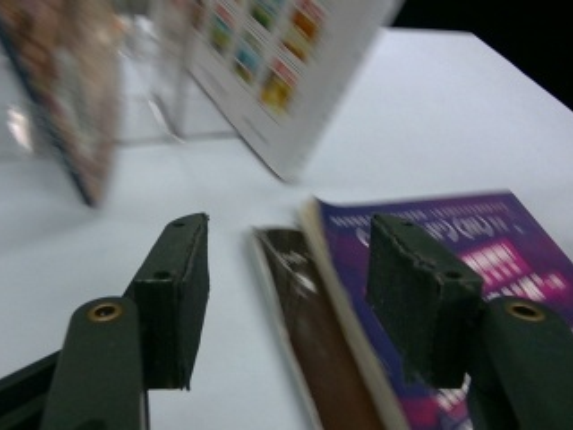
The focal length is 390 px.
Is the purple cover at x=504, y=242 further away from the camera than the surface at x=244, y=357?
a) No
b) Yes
b

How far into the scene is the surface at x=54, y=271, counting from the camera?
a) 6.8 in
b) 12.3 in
a

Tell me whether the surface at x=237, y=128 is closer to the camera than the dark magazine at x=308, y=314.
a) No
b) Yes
a

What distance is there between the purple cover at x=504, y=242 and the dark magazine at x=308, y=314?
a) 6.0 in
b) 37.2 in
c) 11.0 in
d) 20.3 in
a

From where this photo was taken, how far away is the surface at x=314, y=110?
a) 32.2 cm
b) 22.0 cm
b

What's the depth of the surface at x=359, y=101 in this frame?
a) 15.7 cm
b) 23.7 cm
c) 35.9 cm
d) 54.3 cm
c

